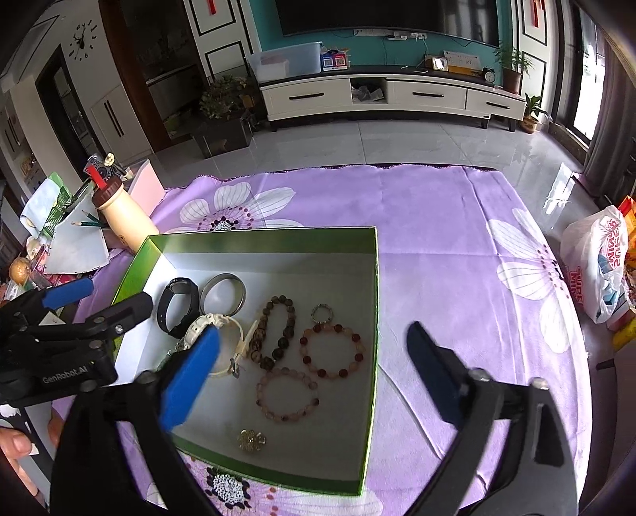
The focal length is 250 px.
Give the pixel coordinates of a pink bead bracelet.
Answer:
(287, 395)

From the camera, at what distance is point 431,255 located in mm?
266

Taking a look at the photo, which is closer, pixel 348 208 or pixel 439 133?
pixel 348 208

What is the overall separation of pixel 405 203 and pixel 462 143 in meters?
1.42

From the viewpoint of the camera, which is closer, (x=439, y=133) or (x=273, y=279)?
(x=273, y=279)

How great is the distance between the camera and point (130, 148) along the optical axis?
196.5cm

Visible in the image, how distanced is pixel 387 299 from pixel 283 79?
165.4 centimetres

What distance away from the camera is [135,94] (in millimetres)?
1515

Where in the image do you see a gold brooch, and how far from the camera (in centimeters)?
[251,439], 16.8 centimeters

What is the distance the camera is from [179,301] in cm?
28.0

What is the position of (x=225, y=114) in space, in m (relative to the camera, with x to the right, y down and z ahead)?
(-0.676, -1.083, 1.531)

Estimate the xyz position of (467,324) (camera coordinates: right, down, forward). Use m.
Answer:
(0.155, 0.068, 0.207)

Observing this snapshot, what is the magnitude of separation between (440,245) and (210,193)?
0.40 metres

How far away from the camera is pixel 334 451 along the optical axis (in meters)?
0.16

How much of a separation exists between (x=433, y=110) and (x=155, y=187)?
5.733ft

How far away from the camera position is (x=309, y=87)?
1.33 meters

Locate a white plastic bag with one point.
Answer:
(596, 262)

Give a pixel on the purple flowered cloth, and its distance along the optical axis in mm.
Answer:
(457, 246), 267 mm

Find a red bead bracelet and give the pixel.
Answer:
(332, 351)

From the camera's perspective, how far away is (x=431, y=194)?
332 mm

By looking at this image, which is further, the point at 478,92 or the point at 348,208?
the point at 478,92

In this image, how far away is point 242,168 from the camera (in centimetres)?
139.4

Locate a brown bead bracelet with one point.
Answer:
(276,332)
